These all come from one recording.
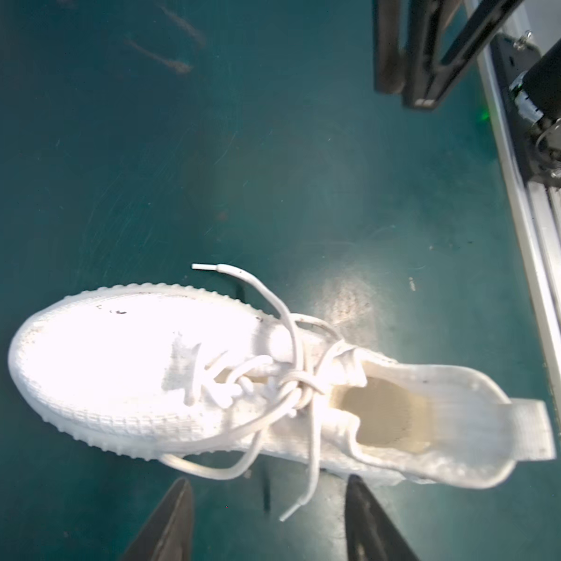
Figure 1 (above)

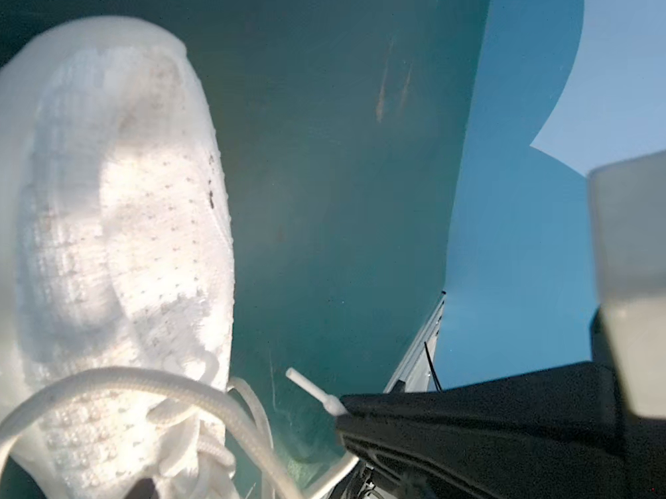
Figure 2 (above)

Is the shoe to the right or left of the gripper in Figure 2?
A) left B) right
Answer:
A)
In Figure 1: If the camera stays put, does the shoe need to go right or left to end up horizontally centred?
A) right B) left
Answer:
A)
